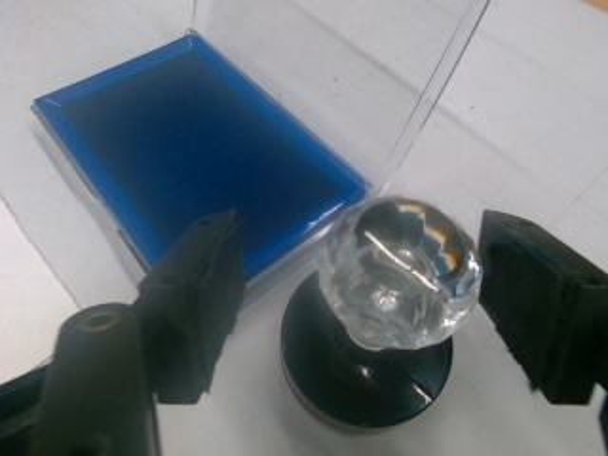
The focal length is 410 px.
Input: How far from the camera would you say the spot at x=409, y=211 is in inches?
Output: 3.2
Input: What's the distance from my viewpoint to the spot at x=500, y=428 in inches?
Output: 5.2
Input: Distance of the spot at x=572, y=310 from camera < 5 inches? (Y/N)
Output: Y
Input: Work out how far the spot at x=177, y=413 is from the camera's viewpoint. (Unit: inches)
Output: 5.3
Input: Need depth of the spot at x=215, y=116 from the camera. (Unit: inches)
Output: 7.4
Input: How far away does the spot at x=531, y=344 sit from the point where this was shot in inches?
Output: 3.1
Input: distance camera the spot at x=133, y=141
(Unit: inches)
Output: 7.1
Input: What's the straight distance from the spot at x=133, y=141 over to the spot at x=177, y=413 in inches?
Output: 4.4
